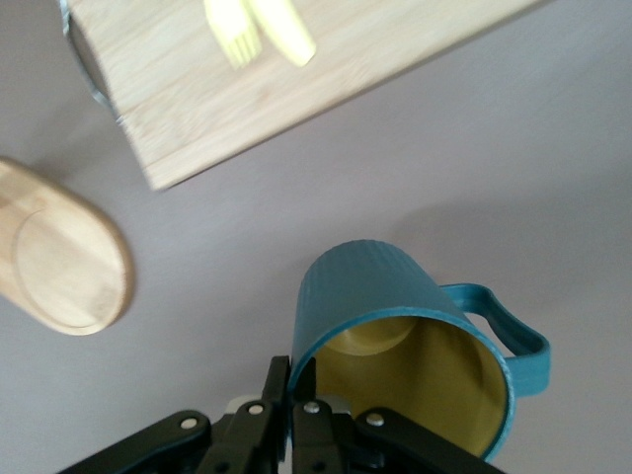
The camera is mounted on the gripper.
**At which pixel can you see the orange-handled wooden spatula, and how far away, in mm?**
no orange-handled wooden spatula in this image

**Quick one: depth of the spot at [221, 285]?**
~339 millimetres

**What's the camera's distance to the teal cup at [395, 327]?**
~225 millimetres

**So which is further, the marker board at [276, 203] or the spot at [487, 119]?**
no marker board in view

